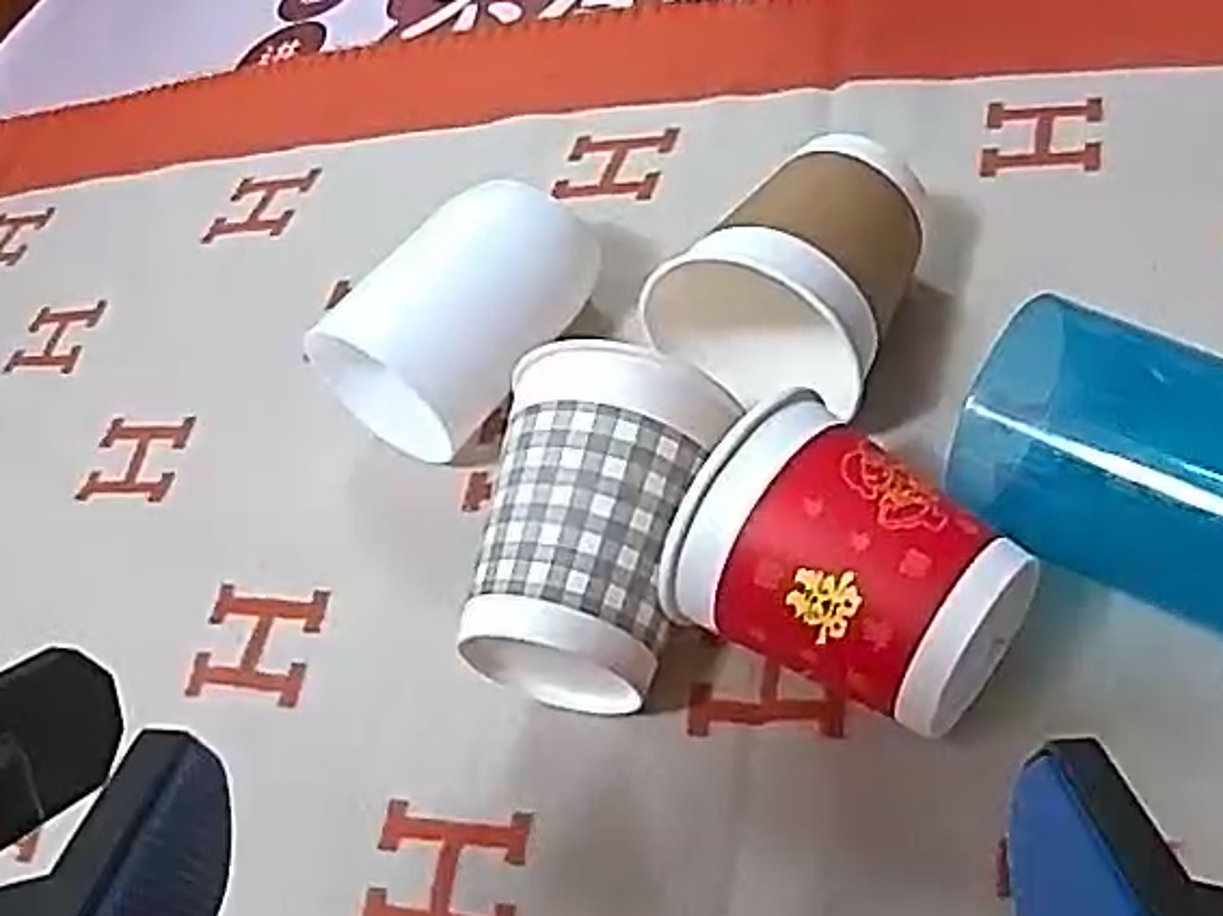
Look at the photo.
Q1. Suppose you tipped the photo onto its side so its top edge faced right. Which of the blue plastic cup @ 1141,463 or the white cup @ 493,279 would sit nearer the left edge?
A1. the blue plastic cup

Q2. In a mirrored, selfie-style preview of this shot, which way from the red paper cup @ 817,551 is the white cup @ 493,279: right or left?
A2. right

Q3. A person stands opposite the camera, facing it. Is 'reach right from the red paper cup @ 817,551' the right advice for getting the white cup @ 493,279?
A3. yes

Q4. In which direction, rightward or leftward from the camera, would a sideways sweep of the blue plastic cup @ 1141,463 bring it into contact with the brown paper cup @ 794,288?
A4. leftward

